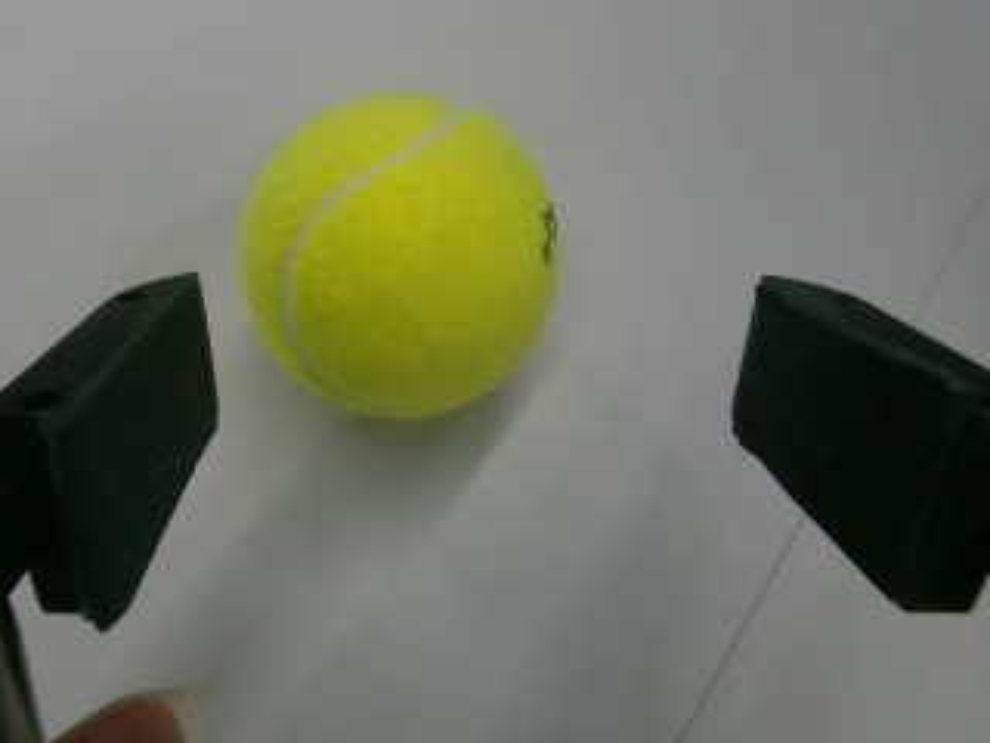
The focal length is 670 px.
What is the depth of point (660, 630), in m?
0.154
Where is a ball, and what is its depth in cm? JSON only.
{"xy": [400, 258], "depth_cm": 11.2}
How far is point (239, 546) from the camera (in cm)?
14.6
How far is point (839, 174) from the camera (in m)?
0.217
